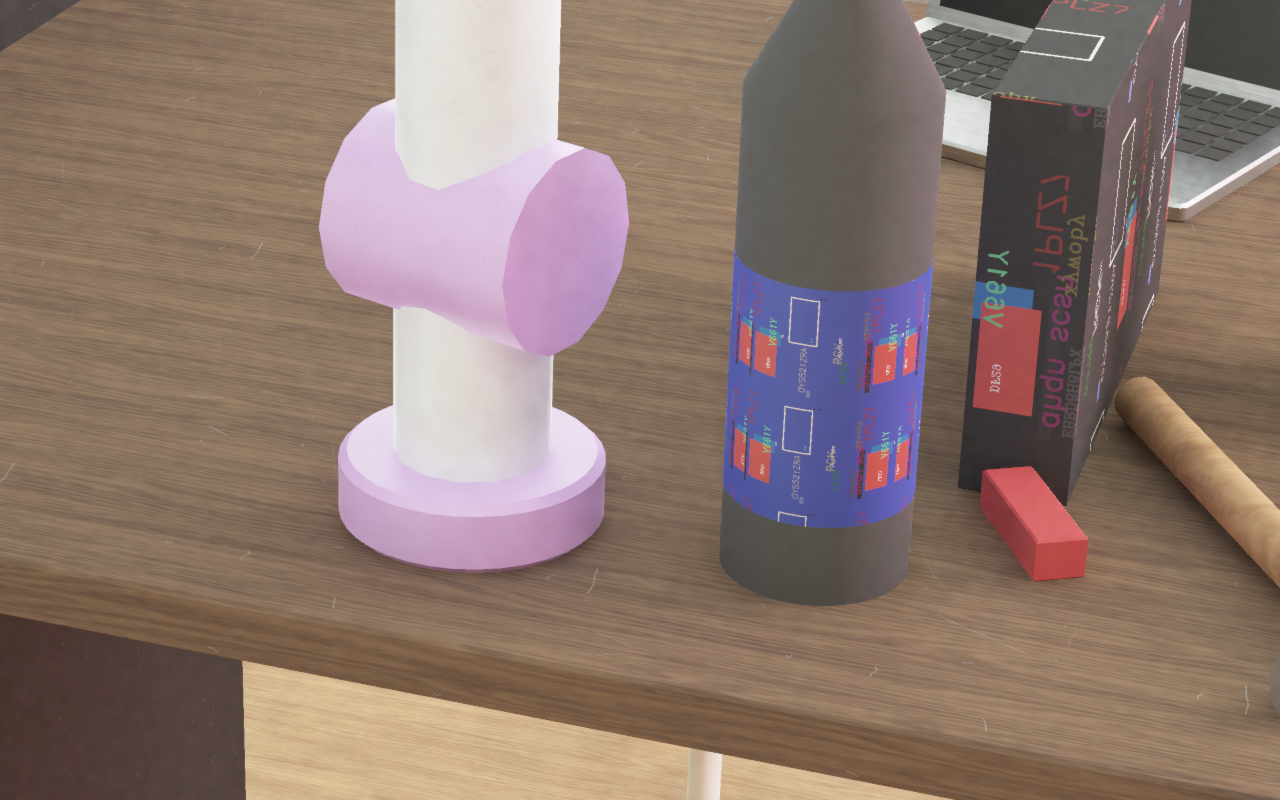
real distance the box seen at (1070,231) to the block seen at (1033,524): 14 centimetres
real distance the point at (770,360) to the point at (1175,179): 58 centimetres
real distance the point at (1157,426) to the point at (1219,196): 37 centimetres
real distance the point at (83,782) to the point at (825,781): 84 centimetres
the point at (83,782)/the point at (1007,501) farther from lens: The point at (83,782)
